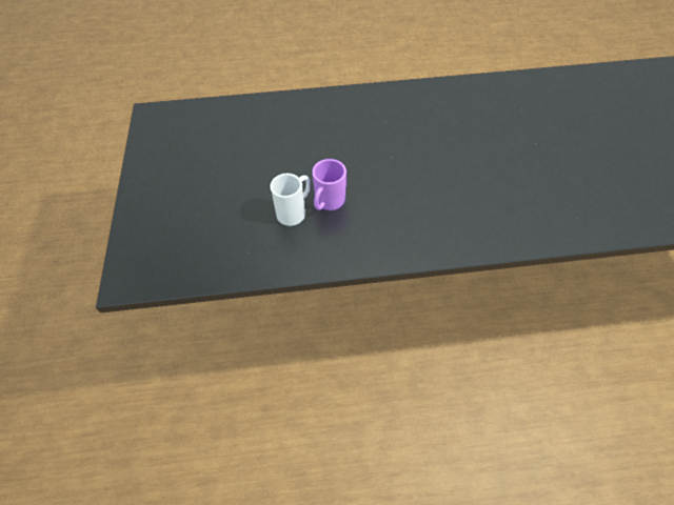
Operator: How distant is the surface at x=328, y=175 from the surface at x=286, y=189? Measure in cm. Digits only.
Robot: 10.9
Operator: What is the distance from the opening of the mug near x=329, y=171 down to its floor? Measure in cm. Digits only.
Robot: 9.7
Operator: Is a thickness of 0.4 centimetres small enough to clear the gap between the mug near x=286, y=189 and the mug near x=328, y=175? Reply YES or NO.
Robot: YES
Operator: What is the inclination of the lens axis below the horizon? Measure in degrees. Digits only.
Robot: 57
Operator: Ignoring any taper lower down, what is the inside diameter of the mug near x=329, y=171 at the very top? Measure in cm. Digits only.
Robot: 7.0
